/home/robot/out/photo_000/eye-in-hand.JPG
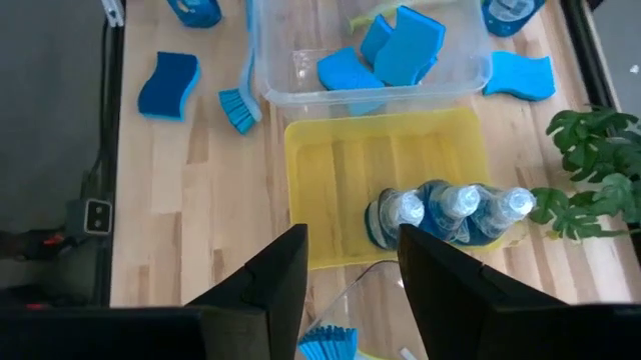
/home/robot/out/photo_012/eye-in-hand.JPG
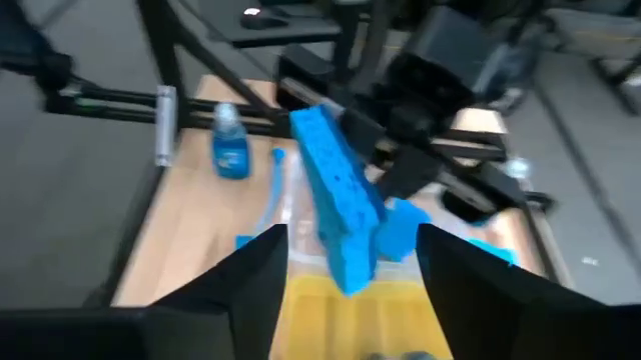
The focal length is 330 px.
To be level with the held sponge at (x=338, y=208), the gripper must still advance 0.4 in.
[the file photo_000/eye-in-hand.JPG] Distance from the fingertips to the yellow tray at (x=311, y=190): 14.1 in.
